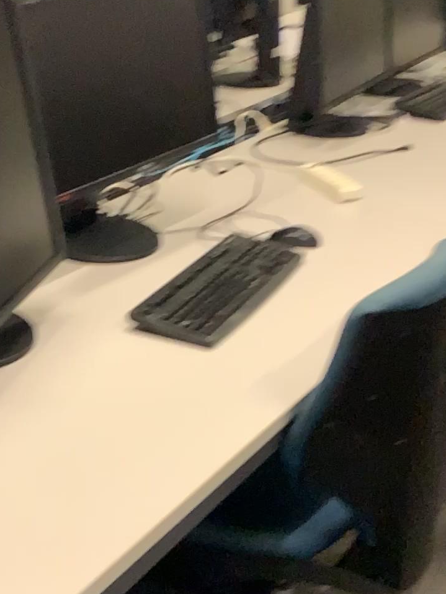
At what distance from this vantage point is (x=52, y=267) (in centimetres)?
189

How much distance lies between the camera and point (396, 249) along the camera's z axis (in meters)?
2.14

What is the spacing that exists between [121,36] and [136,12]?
0.06 meters

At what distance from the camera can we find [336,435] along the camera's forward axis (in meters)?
1.48

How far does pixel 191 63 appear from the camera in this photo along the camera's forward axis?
210 cm

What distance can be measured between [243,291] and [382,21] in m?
1.77

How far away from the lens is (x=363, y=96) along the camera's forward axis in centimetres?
338

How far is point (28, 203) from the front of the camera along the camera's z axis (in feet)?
5.63

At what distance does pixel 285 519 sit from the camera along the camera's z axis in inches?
67.9

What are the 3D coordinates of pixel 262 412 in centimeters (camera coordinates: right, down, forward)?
(6, 17, 148)

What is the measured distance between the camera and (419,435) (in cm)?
162

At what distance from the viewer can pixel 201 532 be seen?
169cm

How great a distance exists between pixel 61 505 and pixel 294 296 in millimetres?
778

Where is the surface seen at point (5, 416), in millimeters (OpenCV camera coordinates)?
(-319, 177, 1428)

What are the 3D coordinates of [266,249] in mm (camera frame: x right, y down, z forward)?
(90, -99, 2071)

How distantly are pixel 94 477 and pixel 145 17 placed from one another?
1060 millimetres
